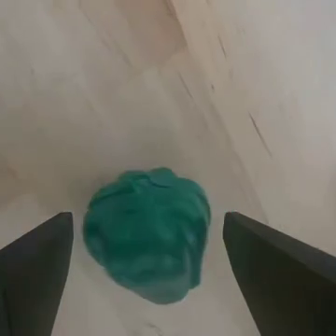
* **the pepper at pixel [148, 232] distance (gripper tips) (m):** 0.010
